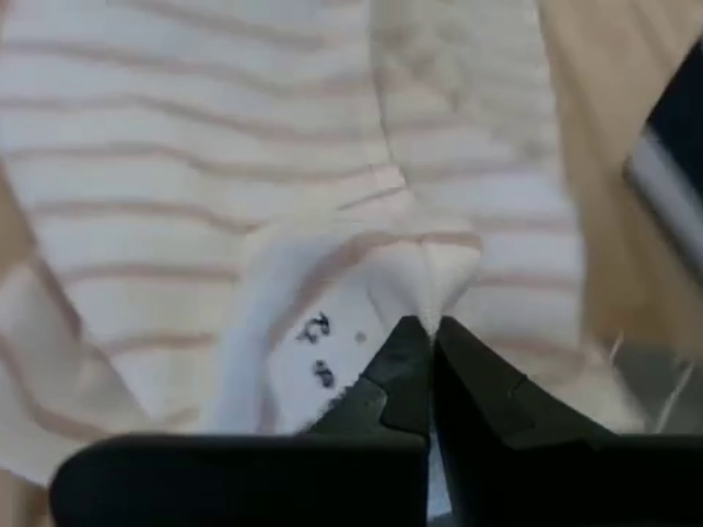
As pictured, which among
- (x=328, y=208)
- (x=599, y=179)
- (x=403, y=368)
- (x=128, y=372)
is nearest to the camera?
(x=403, y=368)

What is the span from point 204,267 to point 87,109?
104 mm

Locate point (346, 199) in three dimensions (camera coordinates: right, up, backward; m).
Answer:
(-0.002, 0.033, -0.247)

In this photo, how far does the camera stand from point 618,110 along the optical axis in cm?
35.4

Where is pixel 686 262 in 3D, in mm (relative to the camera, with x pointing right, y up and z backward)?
(212, 1, -284)

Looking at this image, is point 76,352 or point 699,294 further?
point 699,294

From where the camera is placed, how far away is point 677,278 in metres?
0.281

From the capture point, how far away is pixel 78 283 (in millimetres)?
199

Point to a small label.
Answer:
(317, 352)

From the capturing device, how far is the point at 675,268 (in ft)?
0.936

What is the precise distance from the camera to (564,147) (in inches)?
12.65

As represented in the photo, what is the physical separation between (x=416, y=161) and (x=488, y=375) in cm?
20.1

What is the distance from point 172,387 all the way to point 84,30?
0.653 ft

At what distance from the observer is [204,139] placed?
252mm

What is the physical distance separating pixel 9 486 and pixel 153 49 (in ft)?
0.718

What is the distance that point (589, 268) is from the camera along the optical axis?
27.3 cm

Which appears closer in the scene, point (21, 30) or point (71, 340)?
point (71, 340)

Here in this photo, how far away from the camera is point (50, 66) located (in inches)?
9.66
